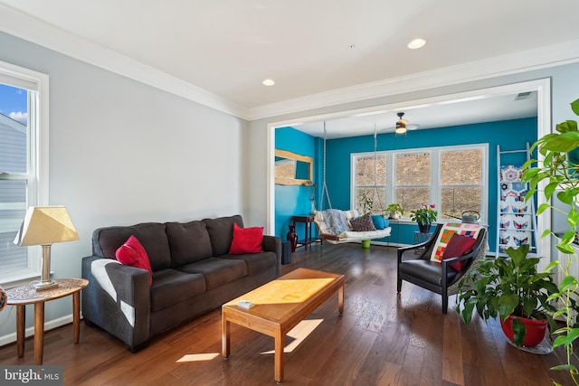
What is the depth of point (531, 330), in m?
2.178
